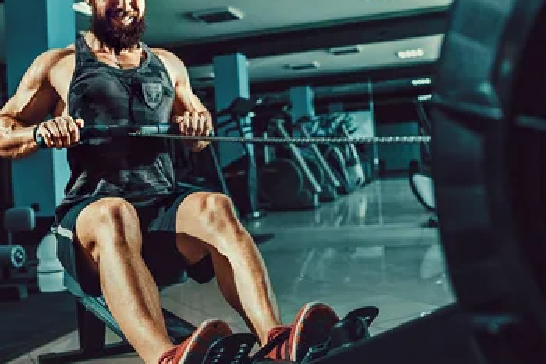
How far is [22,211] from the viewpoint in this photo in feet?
12.3

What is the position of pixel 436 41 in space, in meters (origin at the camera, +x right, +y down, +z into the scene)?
(2.90, -2.51, 11.18)

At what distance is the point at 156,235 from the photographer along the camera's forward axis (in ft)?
5.29

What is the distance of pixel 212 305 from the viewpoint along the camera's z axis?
3193 mm

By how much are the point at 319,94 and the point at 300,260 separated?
1081 centimetres

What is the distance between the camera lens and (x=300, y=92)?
14497 millimetres

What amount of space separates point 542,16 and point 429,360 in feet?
1.55

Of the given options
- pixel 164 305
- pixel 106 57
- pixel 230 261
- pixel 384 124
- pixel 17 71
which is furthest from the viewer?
pixel 384 124

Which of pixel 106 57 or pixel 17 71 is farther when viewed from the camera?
pixel 17 71

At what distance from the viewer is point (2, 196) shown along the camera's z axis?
27.2 feet

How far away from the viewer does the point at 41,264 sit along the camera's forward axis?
3.12 meters

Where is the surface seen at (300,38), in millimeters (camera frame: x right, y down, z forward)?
(409, -2173, 9366)

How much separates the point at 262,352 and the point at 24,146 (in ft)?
2.77

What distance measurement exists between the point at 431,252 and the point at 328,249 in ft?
2.63

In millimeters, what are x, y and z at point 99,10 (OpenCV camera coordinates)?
(-490, -483, 1708)

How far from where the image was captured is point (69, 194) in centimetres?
170

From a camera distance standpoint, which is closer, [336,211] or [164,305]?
[164,305]

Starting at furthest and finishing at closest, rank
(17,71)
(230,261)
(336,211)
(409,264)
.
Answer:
(336,211), (17,71), (409,264), (230,261)

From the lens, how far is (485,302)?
1.99 feet

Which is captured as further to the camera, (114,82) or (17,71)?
(17,71)

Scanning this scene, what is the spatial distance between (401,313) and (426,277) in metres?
0.81

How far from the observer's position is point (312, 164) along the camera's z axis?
31.9ft

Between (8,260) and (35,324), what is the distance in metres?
0.89
